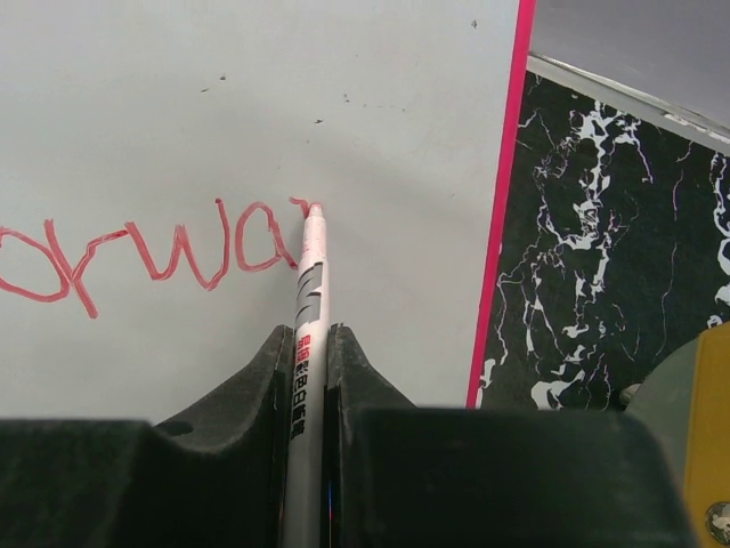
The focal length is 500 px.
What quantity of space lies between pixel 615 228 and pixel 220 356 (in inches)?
14.56

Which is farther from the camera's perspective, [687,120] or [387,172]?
[687,120]

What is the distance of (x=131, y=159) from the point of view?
0.154 m

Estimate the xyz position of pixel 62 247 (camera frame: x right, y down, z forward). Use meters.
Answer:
(-0.103, -0.009, 0.162)

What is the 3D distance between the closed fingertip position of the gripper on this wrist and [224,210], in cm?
5.9

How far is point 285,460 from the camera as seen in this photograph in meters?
0.103

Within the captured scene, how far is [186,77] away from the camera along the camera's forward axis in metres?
0.146

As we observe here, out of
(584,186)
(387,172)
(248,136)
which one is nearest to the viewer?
(248,136)

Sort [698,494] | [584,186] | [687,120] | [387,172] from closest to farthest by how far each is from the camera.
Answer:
1. [387,172]
2. [698,494]
3. [584,186]
4. [687,120]

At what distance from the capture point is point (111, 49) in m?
0.136

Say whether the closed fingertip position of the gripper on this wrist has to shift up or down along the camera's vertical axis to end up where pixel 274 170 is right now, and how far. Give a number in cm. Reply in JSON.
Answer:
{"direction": "up", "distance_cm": 5.5}

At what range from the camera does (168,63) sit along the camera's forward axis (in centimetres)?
14.2

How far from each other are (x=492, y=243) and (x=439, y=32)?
89 millimetres

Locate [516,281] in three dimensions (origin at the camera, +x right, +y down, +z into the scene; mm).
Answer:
(121, 6, 405)

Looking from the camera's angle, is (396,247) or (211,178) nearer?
(211,178)

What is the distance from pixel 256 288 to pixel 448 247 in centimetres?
8.1

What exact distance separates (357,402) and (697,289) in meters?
0.451

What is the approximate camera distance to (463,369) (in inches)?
9.90

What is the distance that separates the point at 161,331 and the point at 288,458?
0.106 m

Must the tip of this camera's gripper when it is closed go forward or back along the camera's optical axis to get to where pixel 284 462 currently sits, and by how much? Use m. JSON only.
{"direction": "back", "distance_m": 0.045}

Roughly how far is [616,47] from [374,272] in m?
0.408

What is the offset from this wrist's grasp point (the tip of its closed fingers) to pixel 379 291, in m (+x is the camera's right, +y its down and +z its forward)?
(0.022, -0.012, 0.062)

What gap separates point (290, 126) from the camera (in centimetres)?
16.4

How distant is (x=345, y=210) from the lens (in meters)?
0.186

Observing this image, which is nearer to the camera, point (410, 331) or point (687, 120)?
point (410, 331)

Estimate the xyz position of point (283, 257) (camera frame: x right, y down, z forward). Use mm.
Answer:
(-32, -6, 190)

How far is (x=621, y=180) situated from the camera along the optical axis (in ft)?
1.494
